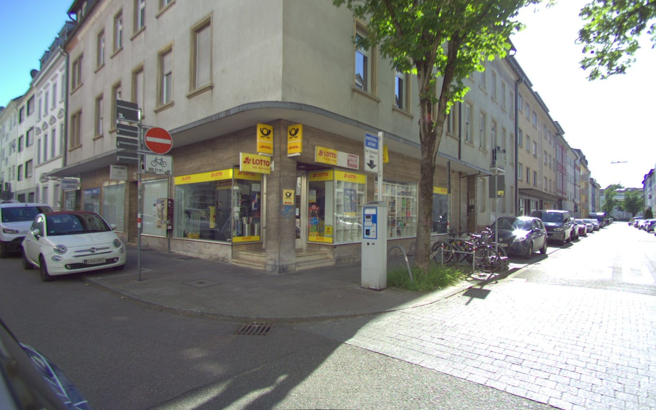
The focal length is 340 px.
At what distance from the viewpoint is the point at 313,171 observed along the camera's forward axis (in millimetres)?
10032

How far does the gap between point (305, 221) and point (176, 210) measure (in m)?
4.78

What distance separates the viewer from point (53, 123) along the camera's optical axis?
2437 cm

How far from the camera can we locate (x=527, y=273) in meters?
9.22

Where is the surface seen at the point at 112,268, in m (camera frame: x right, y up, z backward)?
(-5.02, -1.49, -8.13)

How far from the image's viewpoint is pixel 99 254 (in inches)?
305

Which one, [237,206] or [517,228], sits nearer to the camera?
[237,206]

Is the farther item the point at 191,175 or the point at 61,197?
the point at 61,197

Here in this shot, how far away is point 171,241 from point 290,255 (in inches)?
217

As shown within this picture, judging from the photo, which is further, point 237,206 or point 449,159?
point 449,159

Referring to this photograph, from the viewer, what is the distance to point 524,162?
93.4 ft

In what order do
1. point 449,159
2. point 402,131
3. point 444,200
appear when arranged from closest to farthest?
point 402,131 < point 449,159 < point 444,200

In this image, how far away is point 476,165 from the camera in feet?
51.2

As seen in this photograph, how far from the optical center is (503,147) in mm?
23877

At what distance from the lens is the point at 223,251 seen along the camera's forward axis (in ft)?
31.0

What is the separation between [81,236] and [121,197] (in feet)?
27.8

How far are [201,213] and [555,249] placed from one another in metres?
15.5

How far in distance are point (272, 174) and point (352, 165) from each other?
2386mm

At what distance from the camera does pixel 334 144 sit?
31.2 ft

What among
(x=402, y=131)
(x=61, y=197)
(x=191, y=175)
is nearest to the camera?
(x=191, y=175)

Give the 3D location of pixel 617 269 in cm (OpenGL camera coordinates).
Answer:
(857, -184, -992)

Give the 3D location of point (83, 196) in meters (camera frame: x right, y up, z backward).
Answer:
(-15.77, 0.44, -22.45)

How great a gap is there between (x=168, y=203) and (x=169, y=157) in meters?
4.12
